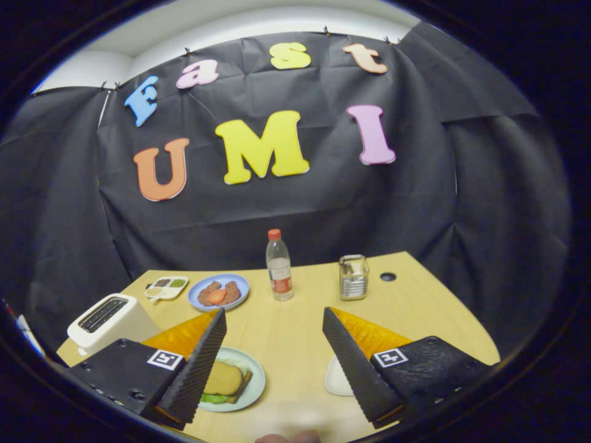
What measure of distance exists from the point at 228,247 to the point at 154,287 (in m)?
0.389

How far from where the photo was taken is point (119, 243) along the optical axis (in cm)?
75.7

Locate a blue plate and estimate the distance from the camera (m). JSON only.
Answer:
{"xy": [239, 284], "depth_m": 0.603}

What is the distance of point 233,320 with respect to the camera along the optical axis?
0.443 metres

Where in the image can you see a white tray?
[335,379]

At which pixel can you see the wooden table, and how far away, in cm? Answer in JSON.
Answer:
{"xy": [295, 344], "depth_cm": 35.3}

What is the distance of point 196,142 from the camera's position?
0.739 metres

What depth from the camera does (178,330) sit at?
3.55 inches

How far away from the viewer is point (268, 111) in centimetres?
70.9

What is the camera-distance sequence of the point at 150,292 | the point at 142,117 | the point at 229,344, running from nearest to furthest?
1. the point at 229,344
2. the point at 150,292
3. the point at 142,117

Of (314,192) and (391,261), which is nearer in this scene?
(391,261)

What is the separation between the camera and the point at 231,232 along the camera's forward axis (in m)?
0.830

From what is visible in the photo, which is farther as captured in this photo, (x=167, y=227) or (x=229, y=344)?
(x=167, y=227)

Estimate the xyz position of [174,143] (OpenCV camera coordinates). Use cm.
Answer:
(-55.2, -42.6, 73.0)

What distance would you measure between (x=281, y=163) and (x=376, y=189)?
419 mm

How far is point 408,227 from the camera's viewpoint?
0.822 meters

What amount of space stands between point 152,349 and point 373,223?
0.883m

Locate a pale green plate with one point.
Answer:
(256,384)

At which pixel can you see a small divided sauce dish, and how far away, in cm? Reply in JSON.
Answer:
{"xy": [167, 287], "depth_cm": 57.9}

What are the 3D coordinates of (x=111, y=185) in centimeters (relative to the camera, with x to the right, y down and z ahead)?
(-95.6, -23.0, 68.1)

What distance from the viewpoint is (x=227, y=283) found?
0.613 meters

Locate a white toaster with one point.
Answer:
(107, 320)

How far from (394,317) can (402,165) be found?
2.280ft
